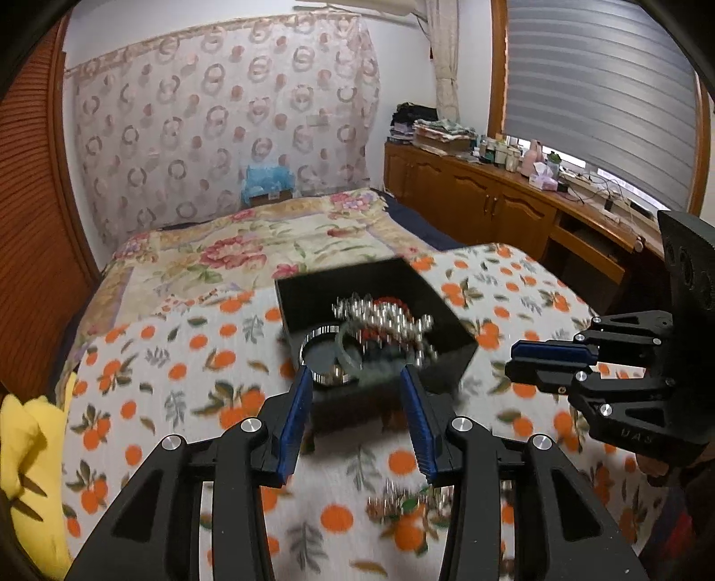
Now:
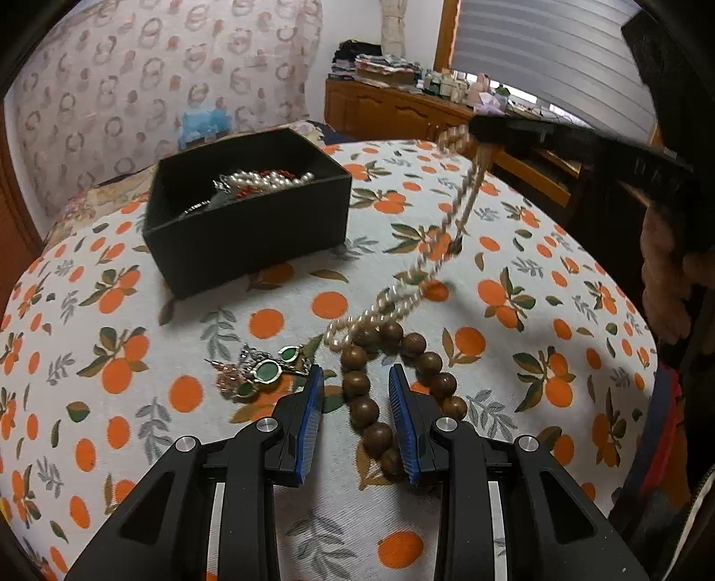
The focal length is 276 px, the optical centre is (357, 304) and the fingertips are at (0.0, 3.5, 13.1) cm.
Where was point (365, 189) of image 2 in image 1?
[465, 319]
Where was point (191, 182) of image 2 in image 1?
[310, 306]
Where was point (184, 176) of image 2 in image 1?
[303, 301]
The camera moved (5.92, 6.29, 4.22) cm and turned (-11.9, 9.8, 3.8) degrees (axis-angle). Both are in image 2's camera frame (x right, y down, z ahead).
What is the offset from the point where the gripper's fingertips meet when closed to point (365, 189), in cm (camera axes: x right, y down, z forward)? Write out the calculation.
Same point in image 1: (465, 319)
Lens distortion: too large to triangulate
Depth by eye ≈ 25.6 cm
Right of the camera ≈ 0.9 cm
Down from the camera ≈ -11.3 cm
Offset = (right, down, depth) - fingertips = (0.9, -11.3, 25.6) - (0.0, 3.5, 13.1) = (0.9, -14.8, 12.5) cm
Between the fingers? no
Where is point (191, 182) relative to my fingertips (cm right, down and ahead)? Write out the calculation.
Same point in image 1: (310, 306)
Lens distortion: too large to triangulate
Depth by eye ≈ 19.7 cm
Right of the camera ≈ -14.9 cm
Down from the camera ≈ -11.0 cm
Offset = (right, down, depth) - fingertips = (-14.9, -11.0, 19.7) - (0.0, 3.5, 13.1) = (-14.9, -14.5, 6.6) cm
Between the fingers? no
